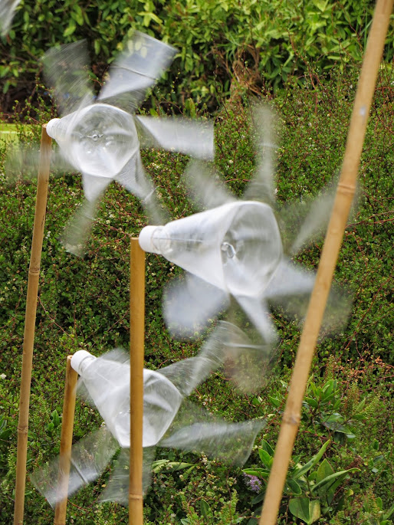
open gripper how much for the clear plastic bottle at (222, 245)? Roughly is fine. Tell me briefly.
Answer: Around 9 centimetres across.
Verify: width of the plastic bottle pinwheel at (236, 247) > 10 centimetres?
Answer: Yes.
From the camera, how far is the clear plastic bottle at (222, 245)? Roughly is fine. Tell me briefly.
Answer: About 101 centimetres from the camera.
